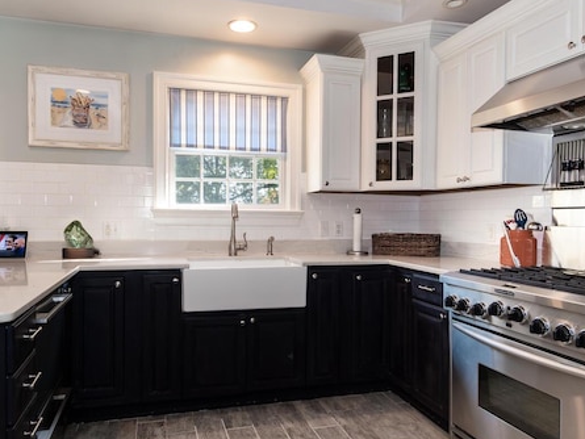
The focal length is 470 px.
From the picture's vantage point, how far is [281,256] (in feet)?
11.5

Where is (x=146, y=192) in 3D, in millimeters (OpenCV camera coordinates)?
(-1102, -202, 3516)

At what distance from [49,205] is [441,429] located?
298cm

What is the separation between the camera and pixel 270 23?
3.33 meters

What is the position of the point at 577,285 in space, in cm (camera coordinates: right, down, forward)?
(118, 28, 196)

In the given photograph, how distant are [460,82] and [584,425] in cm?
214

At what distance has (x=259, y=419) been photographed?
2.80m

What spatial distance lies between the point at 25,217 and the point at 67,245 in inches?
14.4

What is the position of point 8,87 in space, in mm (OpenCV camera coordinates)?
(-1995, -927, 3268)

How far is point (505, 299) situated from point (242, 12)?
240 centimetres

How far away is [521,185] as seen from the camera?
2910mm

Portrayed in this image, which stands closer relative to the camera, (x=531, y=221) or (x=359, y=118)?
(x=531, y=221)

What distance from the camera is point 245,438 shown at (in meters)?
2.56

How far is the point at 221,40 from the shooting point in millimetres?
3663

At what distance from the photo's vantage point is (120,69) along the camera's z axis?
3.48 meters

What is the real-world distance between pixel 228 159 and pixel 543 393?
8.75 ft

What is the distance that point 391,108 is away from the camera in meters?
3.53

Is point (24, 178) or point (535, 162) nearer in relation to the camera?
point (535, 162)

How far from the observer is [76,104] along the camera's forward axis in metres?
3.37

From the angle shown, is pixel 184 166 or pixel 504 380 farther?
pixel 184 166

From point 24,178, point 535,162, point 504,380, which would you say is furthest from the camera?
point 24,178

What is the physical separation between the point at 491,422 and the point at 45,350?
2.05m

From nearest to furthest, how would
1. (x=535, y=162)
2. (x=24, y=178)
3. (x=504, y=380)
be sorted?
(x=504, y=380) → (x=535, y=162) → (x=24, y=178)
